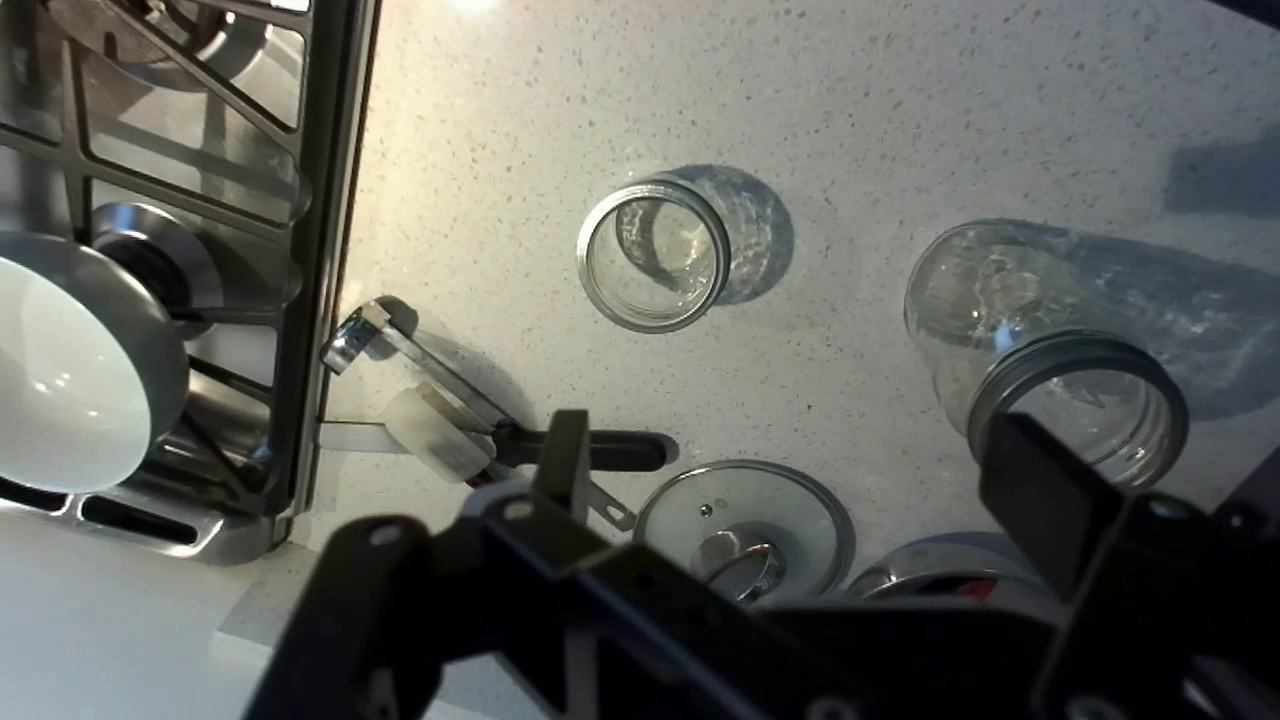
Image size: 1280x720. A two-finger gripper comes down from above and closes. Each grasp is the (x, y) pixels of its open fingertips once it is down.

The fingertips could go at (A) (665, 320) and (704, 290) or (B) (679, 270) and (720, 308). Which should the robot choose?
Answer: B

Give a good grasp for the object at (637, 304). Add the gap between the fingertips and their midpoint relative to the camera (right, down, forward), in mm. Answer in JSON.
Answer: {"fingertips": [[663, 290], [705, 319]], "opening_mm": 32, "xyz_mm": [25, -36, 453]}

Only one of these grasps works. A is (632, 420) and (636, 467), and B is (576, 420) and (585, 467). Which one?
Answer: A

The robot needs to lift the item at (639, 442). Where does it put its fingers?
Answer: [[596, 442], [672, 447]]

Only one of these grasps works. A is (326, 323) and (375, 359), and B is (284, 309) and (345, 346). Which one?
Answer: A

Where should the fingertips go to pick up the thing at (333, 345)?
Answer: [[335, 310], [386, 348]]

